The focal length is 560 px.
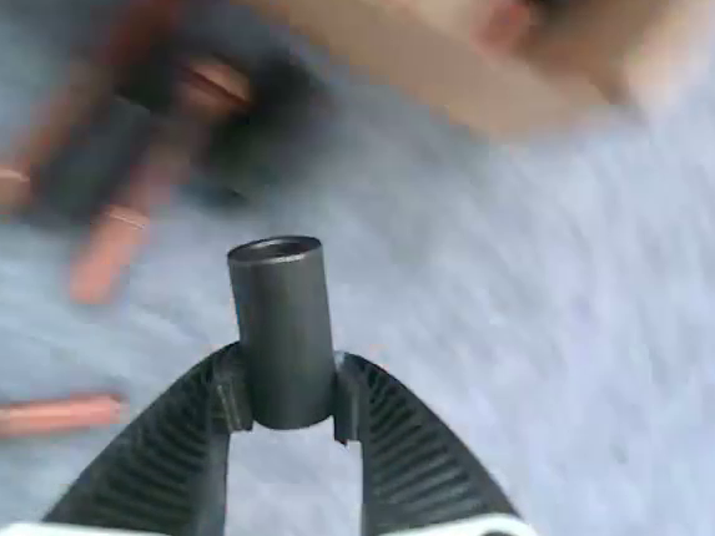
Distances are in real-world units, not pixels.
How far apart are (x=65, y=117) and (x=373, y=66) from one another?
82 millimetres

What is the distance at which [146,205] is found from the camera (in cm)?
15.2

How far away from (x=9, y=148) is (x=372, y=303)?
4.38 inches

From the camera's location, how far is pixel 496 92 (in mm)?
130

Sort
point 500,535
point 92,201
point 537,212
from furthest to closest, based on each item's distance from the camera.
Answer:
point 537,212 > point 92,201 > point 500,535

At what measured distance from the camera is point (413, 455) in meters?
0.094

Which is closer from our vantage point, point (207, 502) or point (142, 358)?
point (207, 502)

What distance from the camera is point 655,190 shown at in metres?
0.169

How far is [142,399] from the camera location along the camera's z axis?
16.6 centimetres

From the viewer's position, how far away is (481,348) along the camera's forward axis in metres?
0.171

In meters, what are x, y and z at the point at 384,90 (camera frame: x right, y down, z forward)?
(0.008, -0.051, 0.161)

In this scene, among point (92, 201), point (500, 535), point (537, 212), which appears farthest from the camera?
point (537, 212)

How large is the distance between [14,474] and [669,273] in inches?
8.03

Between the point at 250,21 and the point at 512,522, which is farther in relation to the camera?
the point at 250,21

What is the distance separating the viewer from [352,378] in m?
0.116

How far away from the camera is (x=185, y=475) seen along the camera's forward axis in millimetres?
89

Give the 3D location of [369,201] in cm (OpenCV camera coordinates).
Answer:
(0.4, -2.0, 16.4)

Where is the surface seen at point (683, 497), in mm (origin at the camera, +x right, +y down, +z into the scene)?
(104, 74, 181)

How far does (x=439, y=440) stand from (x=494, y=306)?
79 mm

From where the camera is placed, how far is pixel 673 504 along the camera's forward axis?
18.1cm

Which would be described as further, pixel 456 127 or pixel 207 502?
pixel 456 127

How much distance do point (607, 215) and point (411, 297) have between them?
0.064 m
